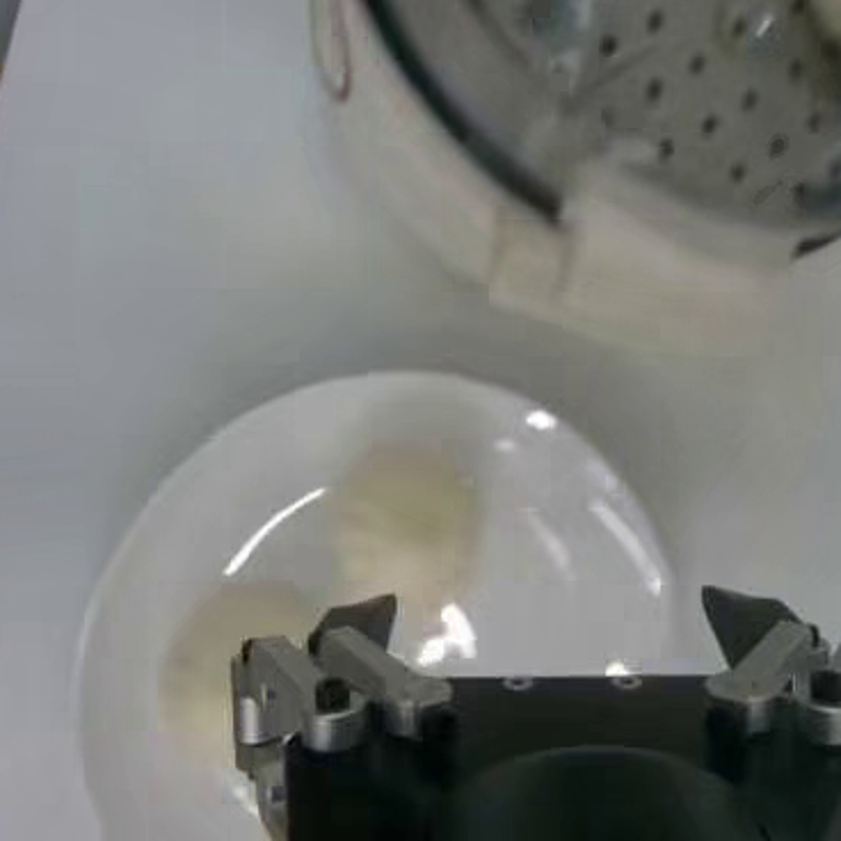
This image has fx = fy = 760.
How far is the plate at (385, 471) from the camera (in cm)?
37.6
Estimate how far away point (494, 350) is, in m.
0.42
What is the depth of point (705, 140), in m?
0.31
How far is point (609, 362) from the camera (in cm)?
44.7
